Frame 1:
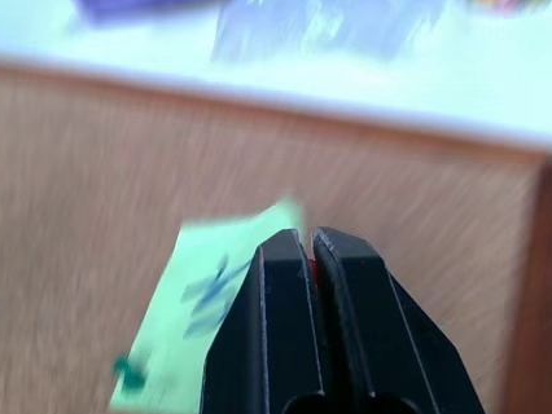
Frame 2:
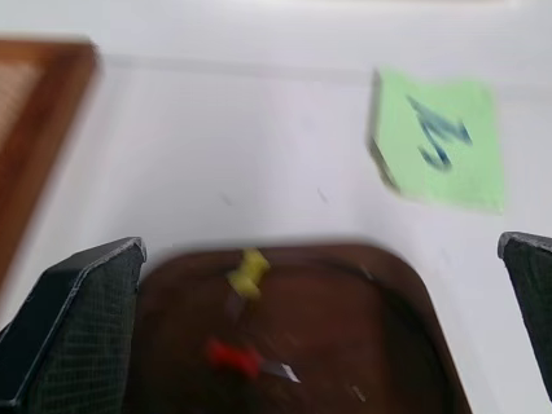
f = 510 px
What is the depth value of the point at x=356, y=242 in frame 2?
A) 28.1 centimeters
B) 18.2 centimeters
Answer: B)
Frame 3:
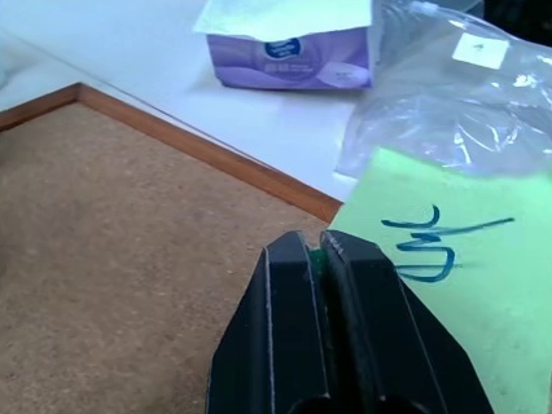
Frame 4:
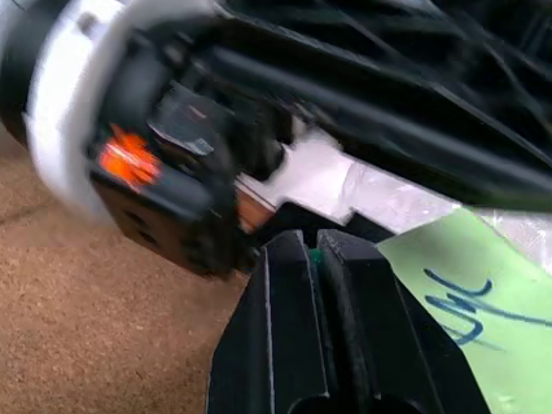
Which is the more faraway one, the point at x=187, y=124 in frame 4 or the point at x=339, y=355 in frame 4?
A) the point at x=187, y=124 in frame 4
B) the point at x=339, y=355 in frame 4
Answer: A)
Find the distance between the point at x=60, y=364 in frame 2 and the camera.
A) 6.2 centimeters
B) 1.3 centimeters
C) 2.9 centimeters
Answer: A)
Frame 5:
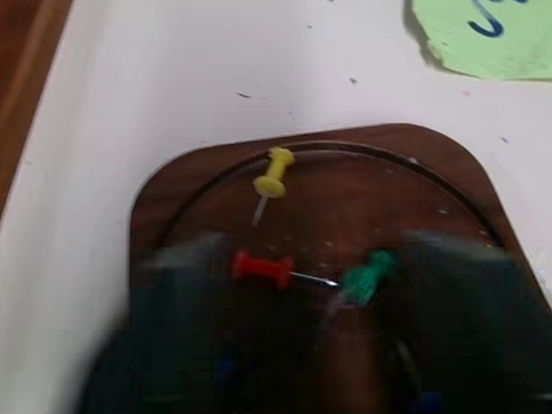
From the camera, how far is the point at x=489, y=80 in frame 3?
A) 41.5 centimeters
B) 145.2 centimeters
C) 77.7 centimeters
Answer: A)
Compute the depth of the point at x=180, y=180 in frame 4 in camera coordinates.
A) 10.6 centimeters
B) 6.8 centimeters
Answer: A)
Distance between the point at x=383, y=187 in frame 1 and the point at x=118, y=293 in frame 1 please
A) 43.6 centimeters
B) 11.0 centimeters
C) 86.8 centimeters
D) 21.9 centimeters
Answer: B)
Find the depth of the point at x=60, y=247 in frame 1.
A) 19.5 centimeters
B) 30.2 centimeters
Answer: A)
